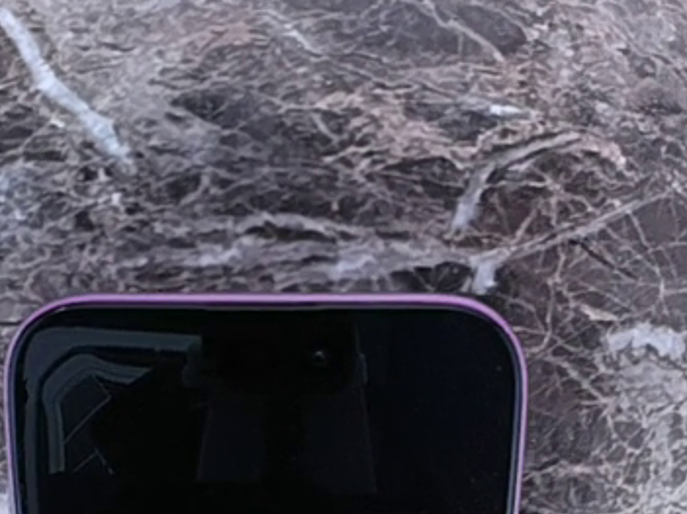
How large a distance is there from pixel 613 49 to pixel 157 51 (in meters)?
0.07

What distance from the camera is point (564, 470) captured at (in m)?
0.10

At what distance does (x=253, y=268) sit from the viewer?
96 millimetres

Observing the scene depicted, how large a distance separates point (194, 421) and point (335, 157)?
0.04 meters

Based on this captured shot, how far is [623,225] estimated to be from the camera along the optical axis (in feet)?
0.34

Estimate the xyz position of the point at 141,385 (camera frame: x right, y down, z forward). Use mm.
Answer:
(-27, 17, 86)

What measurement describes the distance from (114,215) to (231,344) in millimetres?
27

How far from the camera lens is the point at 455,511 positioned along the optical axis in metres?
0.09

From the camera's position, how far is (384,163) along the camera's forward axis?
0.10 m

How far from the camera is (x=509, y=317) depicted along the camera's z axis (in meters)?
0.10

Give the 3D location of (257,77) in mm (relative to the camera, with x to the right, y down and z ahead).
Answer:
(-12, -27, 97)

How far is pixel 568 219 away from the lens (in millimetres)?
101

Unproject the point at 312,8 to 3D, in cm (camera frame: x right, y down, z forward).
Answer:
(-0.4, -3.8, 9.9)

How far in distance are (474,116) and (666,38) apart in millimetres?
41

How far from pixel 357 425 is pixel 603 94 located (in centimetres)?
6.6

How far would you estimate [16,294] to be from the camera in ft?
0.30

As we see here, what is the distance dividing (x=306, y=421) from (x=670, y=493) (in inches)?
2.58

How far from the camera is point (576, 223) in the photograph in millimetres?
101
